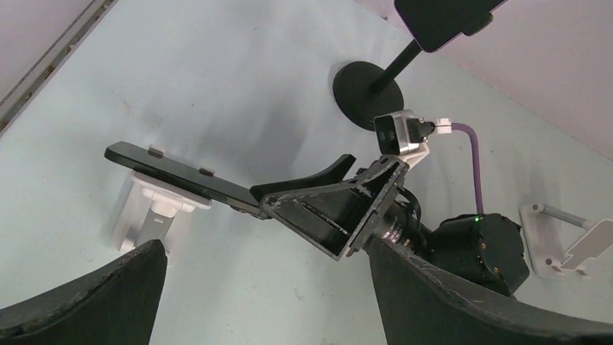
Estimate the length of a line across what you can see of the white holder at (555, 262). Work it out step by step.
True size ≈ 9.0 cm
Edges: (563, 276), (576, 216)
Size in the image = √((576 - 563)² + (276 - 216)²) = 61 px
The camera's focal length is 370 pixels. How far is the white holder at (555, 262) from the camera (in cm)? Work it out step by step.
Depth = focal length · true size / size in the image = 370 · 9.0 / 61 = 54.6 cm
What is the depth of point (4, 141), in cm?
36.5
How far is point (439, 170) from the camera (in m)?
0.551
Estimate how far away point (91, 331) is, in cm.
8.9
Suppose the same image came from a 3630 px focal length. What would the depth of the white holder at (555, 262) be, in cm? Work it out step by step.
Depth = focal length · true size / size in the image = 3630 · 9.0 / 61 = 535.6 cm
